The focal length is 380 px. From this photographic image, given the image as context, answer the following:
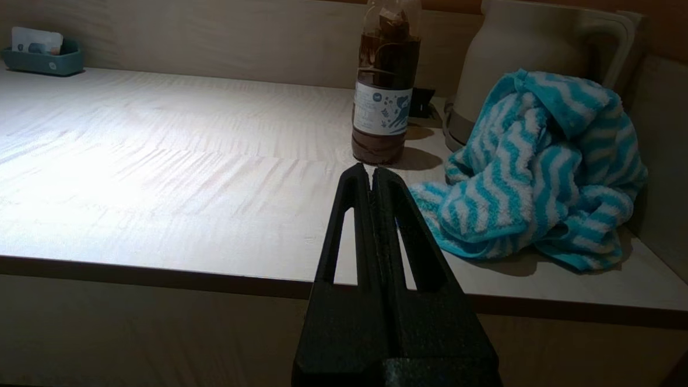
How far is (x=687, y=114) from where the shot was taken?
320mm

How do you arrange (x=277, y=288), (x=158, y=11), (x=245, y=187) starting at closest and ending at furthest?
1. (x=277, y=288)
2. (x=245, y=187)
3. (x=158, y=11)

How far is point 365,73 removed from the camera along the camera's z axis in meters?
0.41

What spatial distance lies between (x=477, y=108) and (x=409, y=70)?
0.364 feet

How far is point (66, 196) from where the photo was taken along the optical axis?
1.152 feet

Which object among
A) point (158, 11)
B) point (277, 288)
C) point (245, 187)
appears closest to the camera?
point (277, 288)

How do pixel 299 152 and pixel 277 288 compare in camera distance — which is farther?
pixel 299 152

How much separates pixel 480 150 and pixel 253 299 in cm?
25.2

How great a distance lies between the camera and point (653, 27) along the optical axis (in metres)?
0.39

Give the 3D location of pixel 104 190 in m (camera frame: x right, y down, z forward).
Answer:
(-0.234, -0.003, 0.364)

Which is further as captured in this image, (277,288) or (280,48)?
(280,48)

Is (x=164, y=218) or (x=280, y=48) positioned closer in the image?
(x=164, y=218)

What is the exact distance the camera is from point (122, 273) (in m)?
0.28

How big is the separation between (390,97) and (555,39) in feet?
0.60

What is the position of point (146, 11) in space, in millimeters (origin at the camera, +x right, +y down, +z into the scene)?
(-360, -330, 678)

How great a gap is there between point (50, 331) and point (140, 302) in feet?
0.31

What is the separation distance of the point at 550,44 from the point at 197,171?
0.41 metres

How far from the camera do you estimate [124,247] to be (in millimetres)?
296

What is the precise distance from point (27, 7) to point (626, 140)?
94.9 centimetres

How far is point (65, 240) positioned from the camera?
0.977ft

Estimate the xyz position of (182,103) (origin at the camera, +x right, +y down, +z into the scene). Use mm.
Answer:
(-257, -144, 597)

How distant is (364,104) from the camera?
1.394 ft

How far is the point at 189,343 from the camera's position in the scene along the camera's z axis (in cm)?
31.5
